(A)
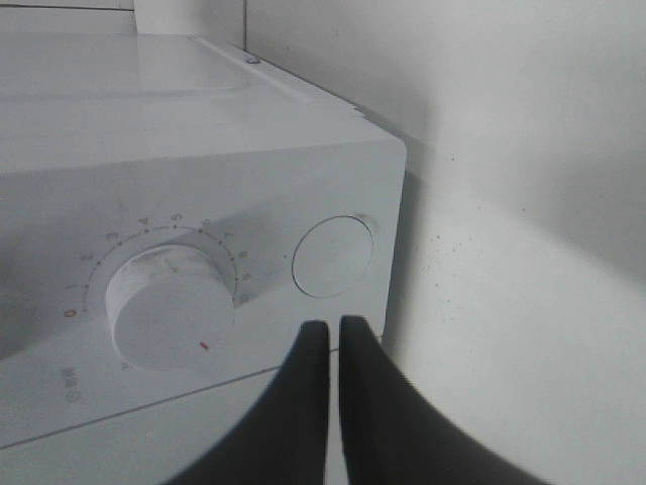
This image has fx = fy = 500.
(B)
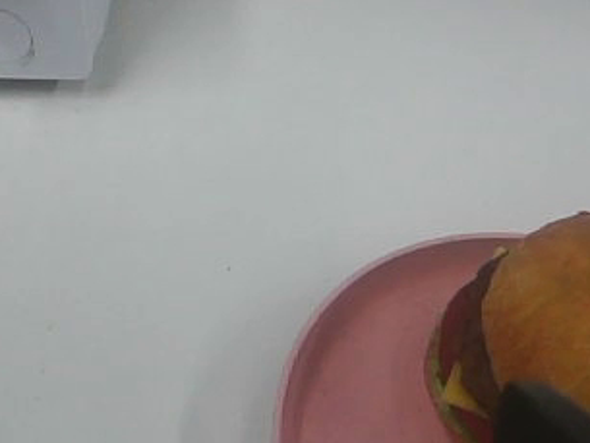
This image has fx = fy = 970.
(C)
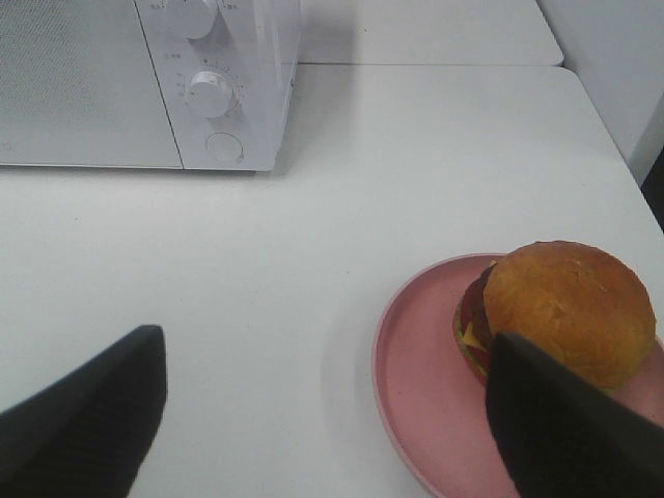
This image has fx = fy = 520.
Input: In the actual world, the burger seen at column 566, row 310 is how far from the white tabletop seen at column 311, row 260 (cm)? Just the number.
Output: 21.8
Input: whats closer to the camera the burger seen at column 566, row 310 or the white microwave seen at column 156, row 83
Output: burger
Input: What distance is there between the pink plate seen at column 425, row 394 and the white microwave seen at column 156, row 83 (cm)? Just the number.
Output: 33.8
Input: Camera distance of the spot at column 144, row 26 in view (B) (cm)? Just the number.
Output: 56.3
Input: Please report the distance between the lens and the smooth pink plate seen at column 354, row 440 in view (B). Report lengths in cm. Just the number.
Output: 37.7
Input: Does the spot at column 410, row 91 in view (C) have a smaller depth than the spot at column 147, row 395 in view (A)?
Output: No
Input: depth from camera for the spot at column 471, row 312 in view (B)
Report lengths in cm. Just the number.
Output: 35.6
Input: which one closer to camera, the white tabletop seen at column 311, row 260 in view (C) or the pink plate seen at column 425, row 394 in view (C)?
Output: pink plate
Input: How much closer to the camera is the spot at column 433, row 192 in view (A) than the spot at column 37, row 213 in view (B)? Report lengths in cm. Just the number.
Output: 25.7
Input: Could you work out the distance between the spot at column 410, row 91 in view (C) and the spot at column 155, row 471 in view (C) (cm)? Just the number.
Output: 48.9
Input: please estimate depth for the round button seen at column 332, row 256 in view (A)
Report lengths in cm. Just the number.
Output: 18.9
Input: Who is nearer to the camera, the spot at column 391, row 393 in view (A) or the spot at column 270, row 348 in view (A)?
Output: spot at column 391, row 393 in view (A)
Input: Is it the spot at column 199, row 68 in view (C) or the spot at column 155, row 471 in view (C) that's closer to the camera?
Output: spot at column 155, row 471 in view (C)
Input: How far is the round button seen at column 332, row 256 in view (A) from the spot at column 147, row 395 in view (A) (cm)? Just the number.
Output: 8.3
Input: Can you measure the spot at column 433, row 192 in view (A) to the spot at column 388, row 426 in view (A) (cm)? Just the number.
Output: 13.8
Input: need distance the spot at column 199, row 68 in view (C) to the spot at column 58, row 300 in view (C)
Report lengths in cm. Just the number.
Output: 22.5
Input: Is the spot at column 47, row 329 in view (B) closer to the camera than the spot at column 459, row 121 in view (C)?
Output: Yes
